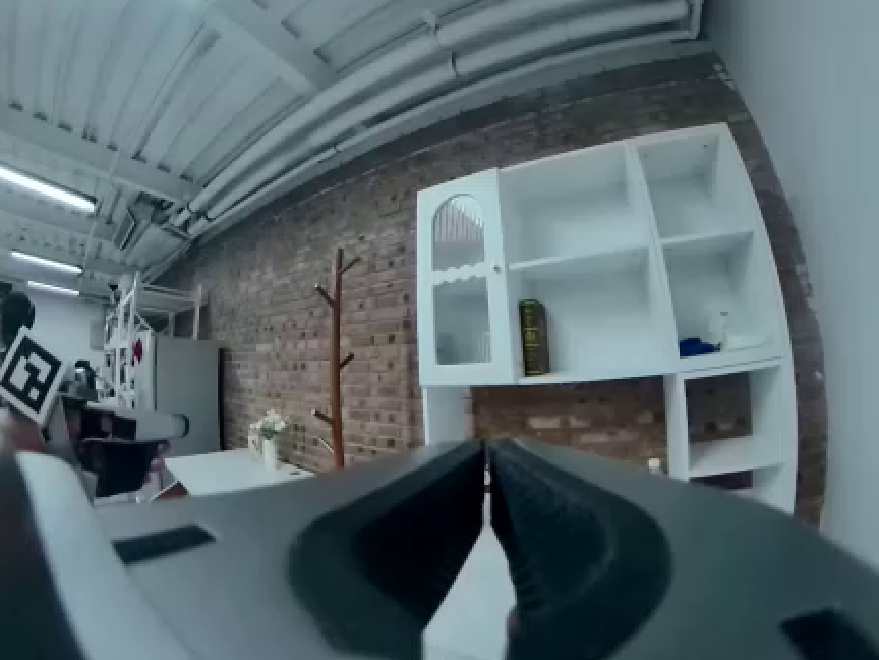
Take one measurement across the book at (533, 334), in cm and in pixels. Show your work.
Physical size ≈ 22.2 cm
Edges: (532, 299), (536, 375)
Apparent size = √((536 - 532)² + (375 - 299)²) = 76 px
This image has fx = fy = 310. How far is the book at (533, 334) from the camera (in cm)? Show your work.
Depth = focal length × physical size / apparent size = 310 × 22.2 / 76 = 90.6 cm
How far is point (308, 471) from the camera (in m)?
1.431
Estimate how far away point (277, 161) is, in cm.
160.4
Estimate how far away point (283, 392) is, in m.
1.612
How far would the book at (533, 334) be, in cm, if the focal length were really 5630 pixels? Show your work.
Depth = focal length × physical size / apparent size = 5630 × 22.2 / 76 = 1644.6 cm
